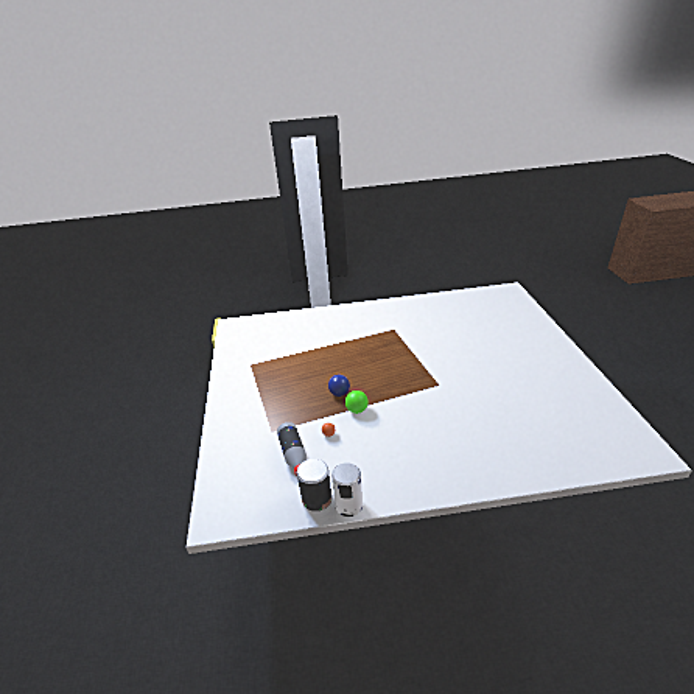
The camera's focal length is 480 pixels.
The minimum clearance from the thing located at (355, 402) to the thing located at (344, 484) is 27.2 cm.
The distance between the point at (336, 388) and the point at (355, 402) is 9.3 cm.
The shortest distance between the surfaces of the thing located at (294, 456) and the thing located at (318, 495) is 3.7 cm.
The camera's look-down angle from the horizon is 35°.
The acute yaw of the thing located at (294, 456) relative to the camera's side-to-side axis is 71°.
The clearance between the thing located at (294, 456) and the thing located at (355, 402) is 15.8 cm.
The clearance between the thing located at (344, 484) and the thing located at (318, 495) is 1.2 cm.
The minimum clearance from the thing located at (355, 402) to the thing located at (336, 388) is 2.8 cm.
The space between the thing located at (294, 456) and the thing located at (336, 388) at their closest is 17.1 cm.
